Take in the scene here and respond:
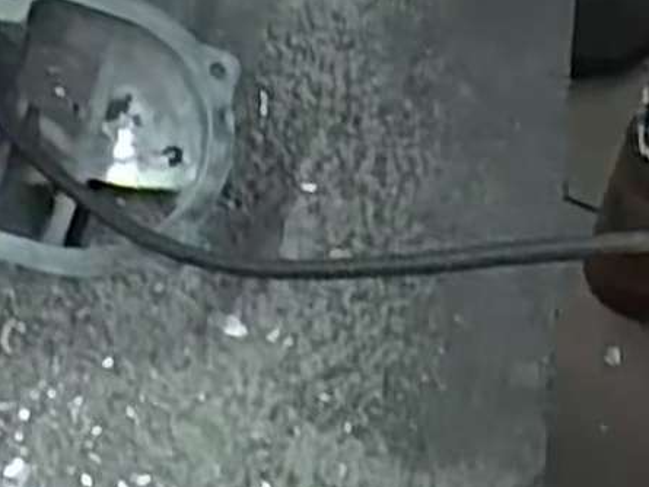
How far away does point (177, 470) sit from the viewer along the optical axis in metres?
0.312

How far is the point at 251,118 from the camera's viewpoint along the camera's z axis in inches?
15.04

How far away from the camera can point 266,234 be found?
0.356 m

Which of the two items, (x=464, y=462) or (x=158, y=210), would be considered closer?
(x=464, y=462)

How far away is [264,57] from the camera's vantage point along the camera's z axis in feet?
1.307

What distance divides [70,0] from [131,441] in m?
0.126

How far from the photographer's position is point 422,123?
15.04 inches

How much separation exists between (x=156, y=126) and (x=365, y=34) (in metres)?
0.088

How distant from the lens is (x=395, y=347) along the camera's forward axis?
334mm

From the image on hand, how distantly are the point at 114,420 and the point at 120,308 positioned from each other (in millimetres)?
36

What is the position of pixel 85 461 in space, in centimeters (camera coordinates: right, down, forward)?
(-6.4, 5.8, 31.4)

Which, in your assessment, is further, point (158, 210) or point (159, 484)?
point (158, 210)

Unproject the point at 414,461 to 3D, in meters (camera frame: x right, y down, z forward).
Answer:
(0.024, 0.058, 0.314)

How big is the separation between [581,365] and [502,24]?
0.884 meters

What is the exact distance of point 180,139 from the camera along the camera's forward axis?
0.354 meters

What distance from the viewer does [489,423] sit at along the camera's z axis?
0.322 metres

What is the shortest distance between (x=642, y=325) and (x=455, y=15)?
0.917m

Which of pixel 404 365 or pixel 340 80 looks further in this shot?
pixel 340 80

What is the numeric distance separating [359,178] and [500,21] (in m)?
0.086

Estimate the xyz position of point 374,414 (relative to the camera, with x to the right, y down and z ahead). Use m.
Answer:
(0.014, 0.047, 0.321)

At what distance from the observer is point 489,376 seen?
329mm
